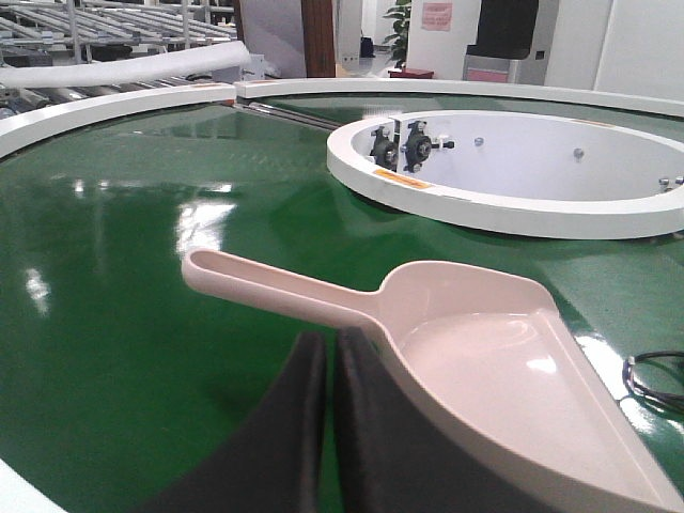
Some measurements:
the handle at (229,277) from gripper fingertips:
20.0 centimeters
